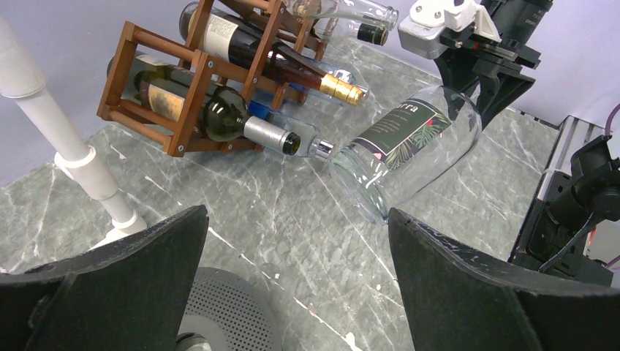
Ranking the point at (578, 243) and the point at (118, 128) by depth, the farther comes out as the point at (118, 128).
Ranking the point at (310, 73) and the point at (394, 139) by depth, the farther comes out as the point at (310, 73).
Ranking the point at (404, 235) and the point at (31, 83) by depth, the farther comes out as the point at (31, 83).
